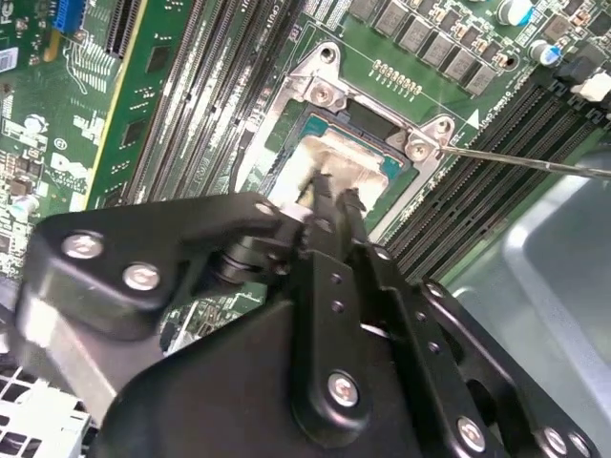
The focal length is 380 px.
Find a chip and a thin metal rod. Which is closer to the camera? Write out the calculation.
Chip: at (135, 129), depth ~ 14.1 cm
Thin metal rod: at (552, 167), depth ~ 11.1 cm
Comparison: 11.1 < 14.1
Answer: thin metal rod
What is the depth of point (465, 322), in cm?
11.0
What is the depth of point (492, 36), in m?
0.136
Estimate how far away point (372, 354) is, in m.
0.084
